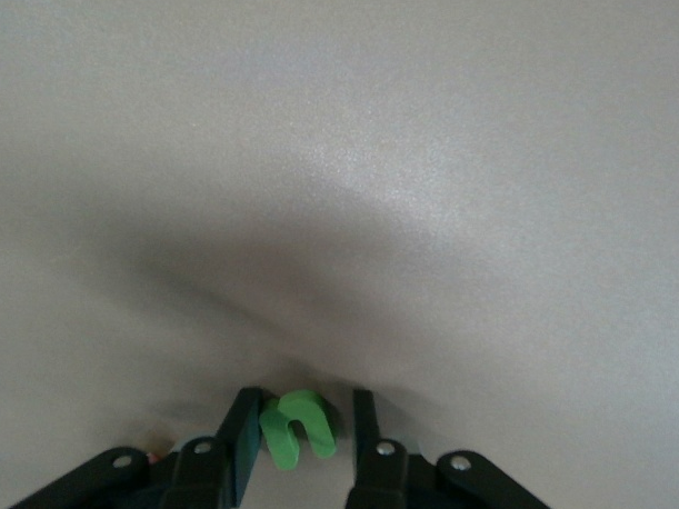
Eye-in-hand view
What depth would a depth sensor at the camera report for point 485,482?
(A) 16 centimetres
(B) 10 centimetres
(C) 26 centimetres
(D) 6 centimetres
B
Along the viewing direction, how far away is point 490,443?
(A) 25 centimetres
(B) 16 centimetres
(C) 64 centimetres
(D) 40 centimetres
B
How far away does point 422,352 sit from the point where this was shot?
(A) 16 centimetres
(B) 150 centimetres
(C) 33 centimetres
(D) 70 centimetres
A
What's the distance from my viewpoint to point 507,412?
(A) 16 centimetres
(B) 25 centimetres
A
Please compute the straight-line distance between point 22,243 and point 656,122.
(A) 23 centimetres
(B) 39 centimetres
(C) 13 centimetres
A
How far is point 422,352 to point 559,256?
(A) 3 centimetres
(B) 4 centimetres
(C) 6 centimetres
C
